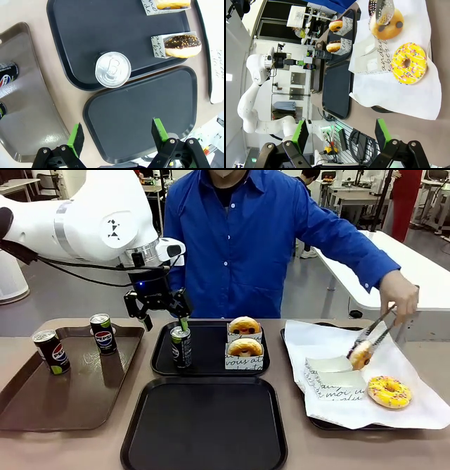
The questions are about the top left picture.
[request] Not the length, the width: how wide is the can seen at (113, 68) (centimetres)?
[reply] 5.1 centimetres.
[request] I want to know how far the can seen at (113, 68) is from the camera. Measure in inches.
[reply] 6.9 inches.
